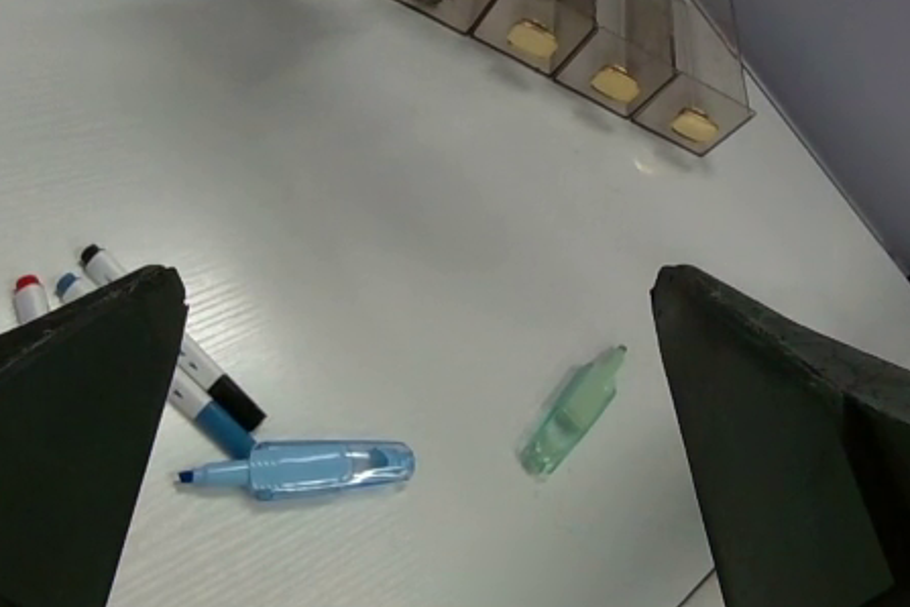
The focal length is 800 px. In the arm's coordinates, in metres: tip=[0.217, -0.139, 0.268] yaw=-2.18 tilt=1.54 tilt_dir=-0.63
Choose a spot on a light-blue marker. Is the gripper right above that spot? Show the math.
Light-blue marker: at (286, 471)
Going straight down, the gripper lands at: (152, 565)
Gap right in the image ≈ 0.051 m
Gap up in the image ≈ 0.044 m
Image right, in the arm's axes = (cos(yaw), sin(yaw)) = (cos(-2.18), sin(-2.18)) = (-0.572, -0.820)
Image up, in the arm's axes = (-sin(yaw), cos(yaw)) = (0.820, -0.572)
Move = gap right × image right + gap up × image up = 0.051 × (-0.572, -0.820) + 0.044 × (0.820, -0.572) = (0.007, -0.067) m
Target = tip + move = (0.217, -0.139) + (0.007, -0.067) = (0.224, -0.206) m
Length of the move = √(0.007² + (-0.067)²) = 0.067 m
Lined up (within 0.02 m)? 0.067 ≥ 0.02, so no
